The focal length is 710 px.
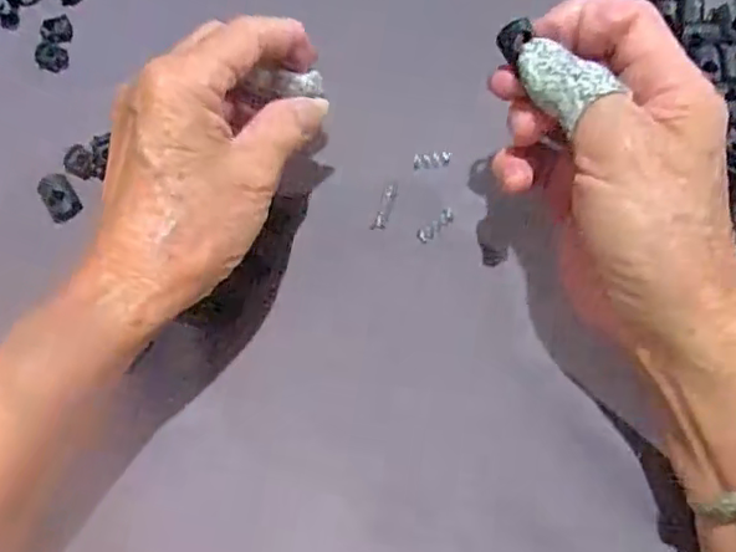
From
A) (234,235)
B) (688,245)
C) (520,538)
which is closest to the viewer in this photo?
(688,245)

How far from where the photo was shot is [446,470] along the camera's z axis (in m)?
0.301

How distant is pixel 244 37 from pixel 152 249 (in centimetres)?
9.2

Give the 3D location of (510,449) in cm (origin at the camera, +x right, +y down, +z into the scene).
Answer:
(6.0, 7.3, 30.0)

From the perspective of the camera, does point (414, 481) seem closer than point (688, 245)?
No

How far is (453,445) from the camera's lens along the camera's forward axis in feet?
0.995

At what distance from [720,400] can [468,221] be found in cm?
13.8

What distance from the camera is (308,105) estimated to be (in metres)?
0.303

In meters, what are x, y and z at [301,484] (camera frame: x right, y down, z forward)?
(-0.028, 0.087, 0.296)

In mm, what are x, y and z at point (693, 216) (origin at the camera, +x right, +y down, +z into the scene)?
(102, -19, 224)

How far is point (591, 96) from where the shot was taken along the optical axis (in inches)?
9.37

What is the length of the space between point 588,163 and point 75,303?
0.177m

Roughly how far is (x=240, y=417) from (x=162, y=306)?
77 millimetres

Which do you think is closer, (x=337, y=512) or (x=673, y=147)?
(x=673, y=147)

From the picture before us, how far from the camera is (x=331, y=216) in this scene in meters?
0.333

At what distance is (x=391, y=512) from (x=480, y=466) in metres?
0.042

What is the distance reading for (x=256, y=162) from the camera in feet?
0.877

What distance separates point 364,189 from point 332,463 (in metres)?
0.126

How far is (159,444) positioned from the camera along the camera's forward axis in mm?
298

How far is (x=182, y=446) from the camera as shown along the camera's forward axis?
0.974 feet

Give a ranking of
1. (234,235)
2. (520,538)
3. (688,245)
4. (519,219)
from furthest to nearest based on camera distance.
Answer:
(519,219), (520,538), (234,235), (688,245)

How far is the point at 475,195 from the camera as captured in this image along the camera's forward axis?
1.113ft

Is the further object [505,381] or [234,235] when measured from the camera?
[505,381]
